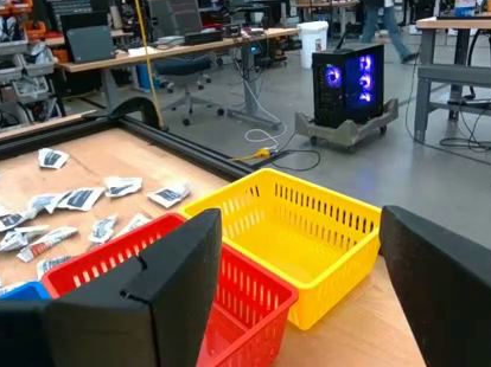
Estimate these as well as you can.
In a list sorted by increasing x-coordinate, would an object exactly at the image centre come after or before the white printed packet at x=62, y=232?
after
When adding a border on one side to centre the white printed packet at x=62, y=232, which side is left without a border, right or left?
right
